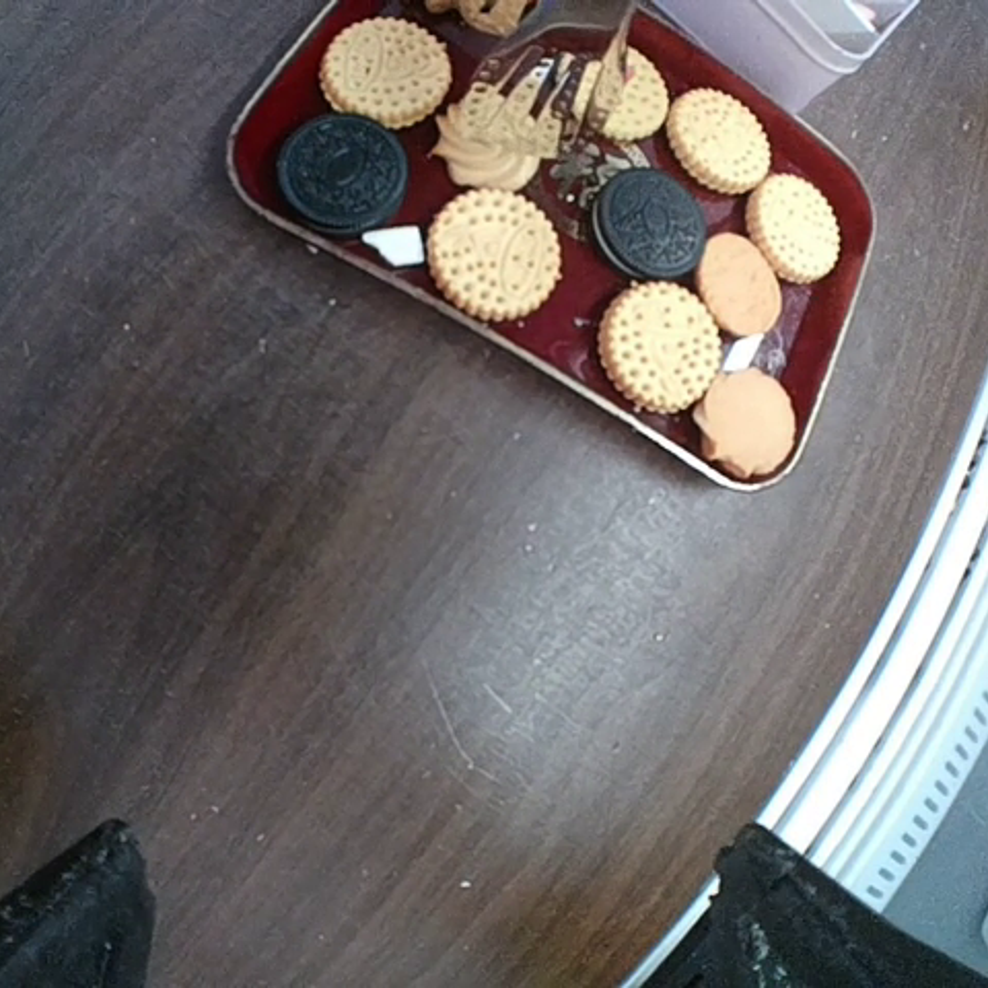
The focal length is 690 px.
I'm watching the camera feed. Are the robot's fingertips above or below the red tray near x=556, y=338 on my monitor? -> The robot's fingertips appear below the red tray near x=556, y=338 in the image.
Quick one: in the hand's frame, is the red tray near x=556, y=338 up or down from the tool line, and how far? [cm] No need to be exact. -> The TCP, moving up or down in gripper coordinates to center on the red tray near x=556, y=338, needs to go 5 centimetres up.
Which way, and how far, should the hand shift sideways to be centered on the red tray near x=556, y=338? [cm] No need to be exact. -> 4 centimetres to the right to line up with the red tray near x=556, y=338.
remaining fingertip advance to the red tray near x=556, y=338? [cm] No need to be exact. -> 18 centimetres or so.
